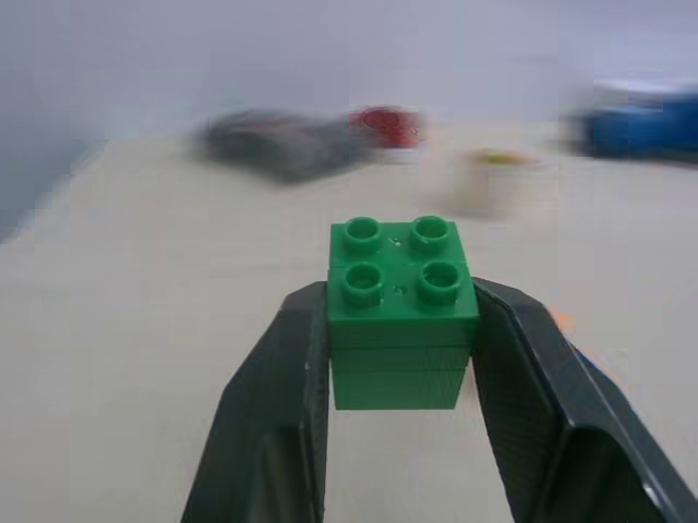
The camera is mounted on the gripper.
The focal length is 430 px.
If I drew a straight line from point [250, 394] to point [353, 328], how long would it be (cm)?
approximately 2.6 centimetres

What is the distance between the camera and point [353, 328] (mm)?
approximately 81 millimetres

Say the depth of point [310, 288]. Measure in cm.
approximately 8.5 centimetres

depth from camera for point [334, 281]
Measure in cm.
approximately 8.7 centimetres

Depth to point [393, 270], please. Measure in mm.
approximately 87 millimetres

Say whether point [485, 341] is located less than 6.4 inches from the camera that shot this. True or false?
true

